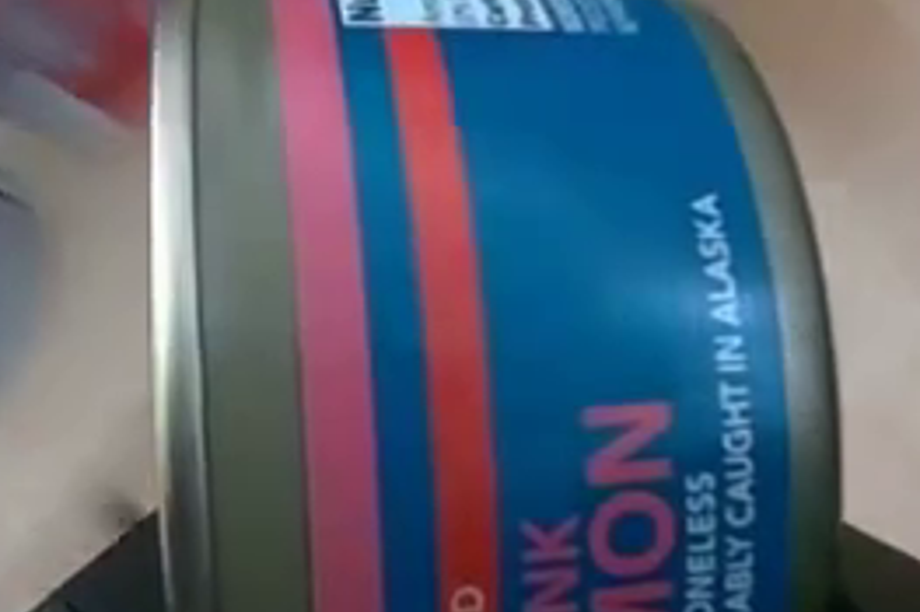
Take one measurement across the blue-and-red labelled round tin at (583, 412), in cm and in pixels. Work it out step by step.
True span ≈ 4.2 cm
Endpoints: (164, 439), (834, 397)
Span in the image = √((834 − 164)² + (439 − 397)²) = 671 px
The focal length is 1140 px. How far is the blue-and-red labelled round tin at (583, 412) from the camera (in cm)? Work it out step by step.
Distance = focal length × true span / span in the image = 1140 × 4.2 / 671 = 7.1 cm
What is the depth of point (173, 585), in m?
0.07
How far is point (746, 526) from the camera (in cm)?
7.0
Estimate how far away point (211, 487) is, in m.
0.06
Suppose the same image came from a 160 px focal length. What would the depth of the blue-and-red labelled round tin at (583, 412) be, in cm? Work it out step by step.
Distance = focal length × true span / span in the image = 160 × 4.2 / 671 = 1.0 cm
